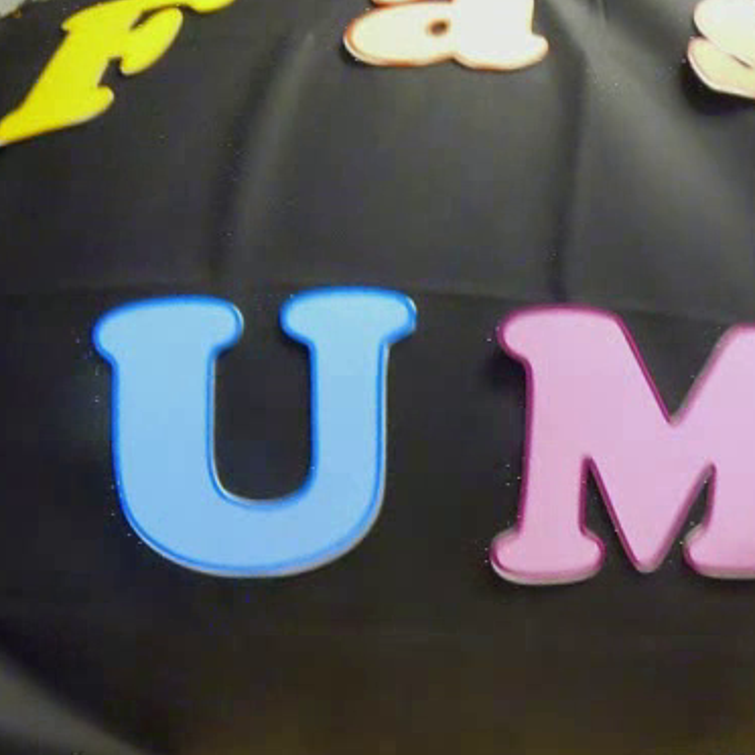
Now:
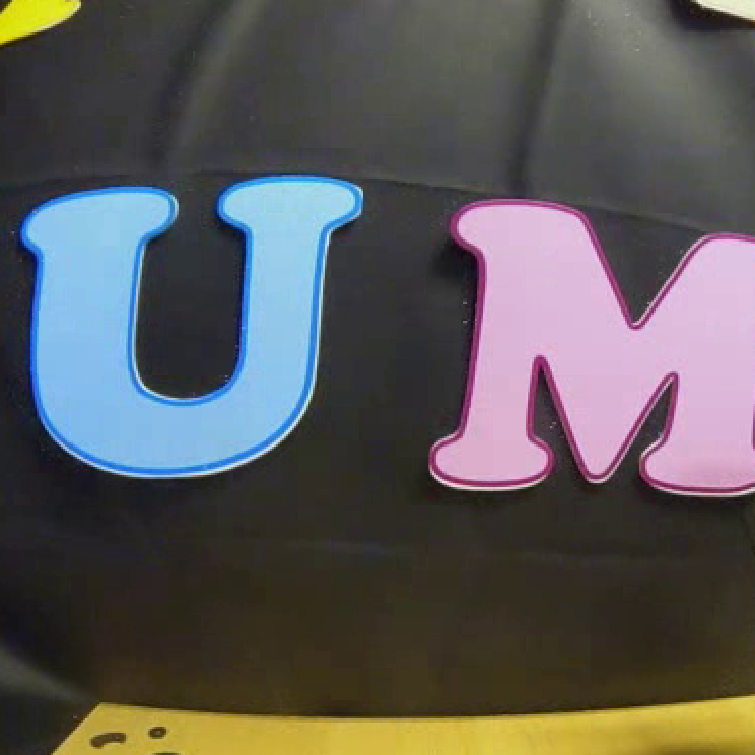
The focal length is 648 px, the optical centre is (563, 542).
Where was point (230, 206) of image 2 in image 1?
[292, 319]
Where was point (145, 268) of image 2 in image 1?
[217, 380]
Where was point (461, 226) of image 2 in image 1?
[508, 335]
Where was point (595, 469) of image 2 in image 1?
[643, 558]
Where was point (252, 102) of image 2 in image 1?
[300, 210]
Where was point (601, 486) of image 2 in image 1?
[649, 573]
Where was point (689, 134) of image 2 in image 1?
[710, 224]
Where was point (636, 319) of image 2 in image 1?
[674, 416]
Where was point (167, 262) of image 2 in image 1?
[237, 374]
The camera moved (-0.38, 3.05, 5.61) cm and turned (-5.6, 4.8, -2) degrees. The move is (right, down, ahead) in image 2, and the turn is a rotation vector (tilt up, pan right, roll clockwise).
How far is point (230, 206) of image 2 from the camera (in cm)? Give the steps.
In image 1: (292, 319)
Lens distortion: too large to triangulate
Depth ~ 43.2 cm
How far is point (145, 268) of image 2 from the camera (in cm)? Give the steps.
In image 1: (217, 380)
Lens distortion: too large to triangulate
Depth ~ 43.2 cm
